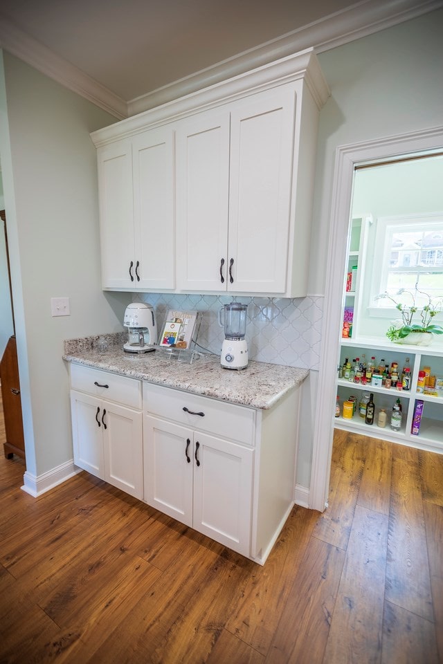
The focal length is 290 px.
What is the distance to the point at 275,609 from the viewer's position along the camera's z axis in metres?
1.26

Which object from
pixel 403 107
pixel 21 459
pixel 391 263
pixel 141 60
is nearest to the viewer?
pixel 403 107

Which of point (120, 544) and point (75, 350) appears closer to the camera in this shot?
point (120, 544)

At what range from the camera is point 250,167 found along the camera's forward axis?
4.87 feet

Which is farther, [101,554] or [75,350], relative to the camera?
[75,350]

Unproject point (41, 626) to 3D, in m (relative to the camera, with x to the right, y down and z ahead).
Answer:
(-0.73, 1.20, 1.17)

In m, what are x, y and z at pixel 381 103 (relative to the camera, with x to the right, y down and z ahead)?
(0.80, -1.15, 1.45)

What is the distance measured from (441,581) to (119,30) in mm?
3258

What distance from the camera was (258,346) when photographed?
1.89 metres

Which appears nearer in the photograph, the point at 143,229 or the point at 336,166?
the point at 336,166

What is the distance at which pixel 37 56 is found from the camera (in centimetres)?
167

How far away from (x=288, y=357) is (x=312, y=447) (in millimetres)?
582

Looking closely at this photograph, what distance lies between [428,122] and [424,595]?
7.20ft

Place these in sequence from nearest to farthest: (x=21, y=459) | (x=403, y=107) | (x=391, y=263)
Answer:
(x=403, y=107), (x=21, y=459), (x=391, y=263)

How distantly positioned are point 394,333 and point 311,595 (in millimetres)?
2270

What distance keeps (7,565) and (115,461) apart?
655 mm

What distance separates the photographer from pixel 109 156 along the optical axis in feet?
6.56

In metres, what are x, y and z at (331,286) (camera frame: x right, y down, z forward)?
(0.63, -0.26, 1.65)

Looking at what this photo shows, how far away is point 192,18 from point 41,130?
1062 mm

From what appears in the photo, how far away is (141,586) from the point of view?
4.40ft

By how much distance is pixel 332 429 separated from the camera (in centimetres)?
176

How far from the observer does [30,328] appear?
1801 mm

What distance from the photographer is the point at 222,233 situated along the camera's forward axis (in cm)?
161
